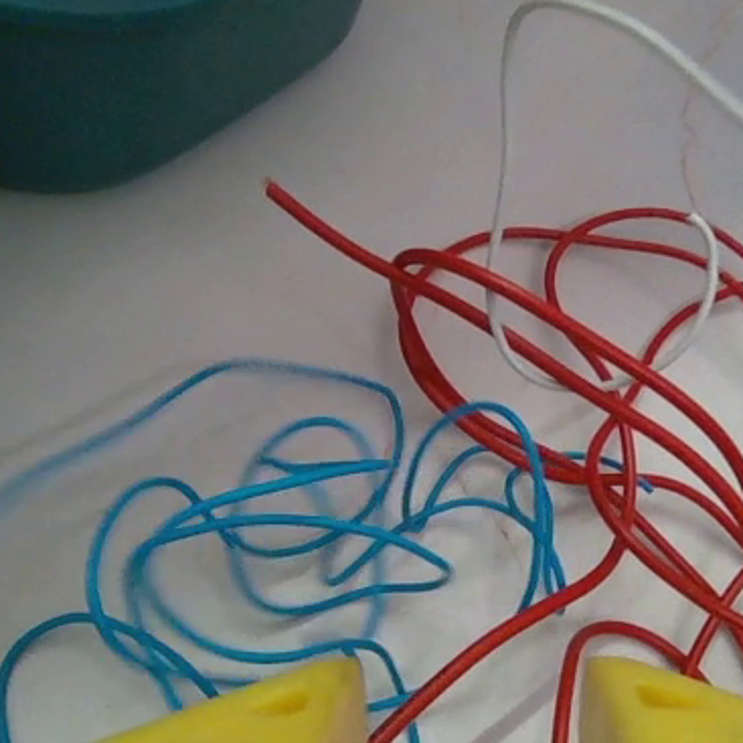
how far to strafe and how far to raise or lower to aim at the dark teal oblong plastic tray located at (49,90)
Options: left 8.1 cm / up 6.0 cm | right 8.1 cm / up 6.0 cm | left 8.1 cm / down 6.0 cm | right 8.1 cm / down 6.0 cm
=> left 8.1 cm / up 6.0 cm
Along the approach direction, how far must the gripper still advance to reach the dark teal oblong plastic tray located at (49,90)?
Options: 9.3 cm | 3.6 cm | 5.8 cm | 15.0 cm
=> 9.3 cm
